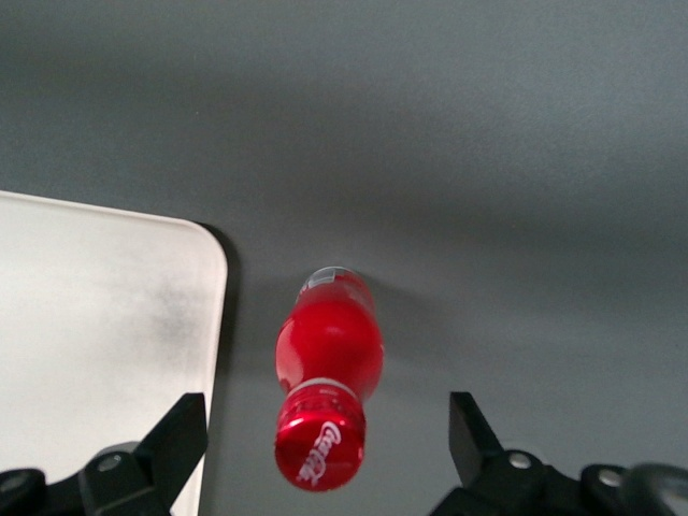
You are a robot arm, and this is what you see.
**Question:** Sweeping your gaze up the frame from its lower edge, which would you notice first, the red cap at (318,449) or the bottle at (328,348)?
**Answer:** The red cap.

**Question:** With a gradient filter shading the upper part of the frame, which of the bottle at (328,348) or the red cap at (318,449) receives heavier shading?
**Answer:** The bottle.

